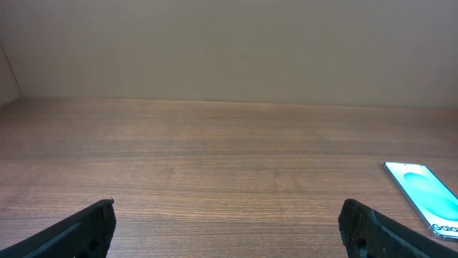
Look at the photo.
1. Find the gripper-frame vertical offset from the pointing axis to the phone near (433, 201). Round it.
down: 6in
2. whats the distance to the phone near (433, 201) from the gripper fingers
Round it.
~15in
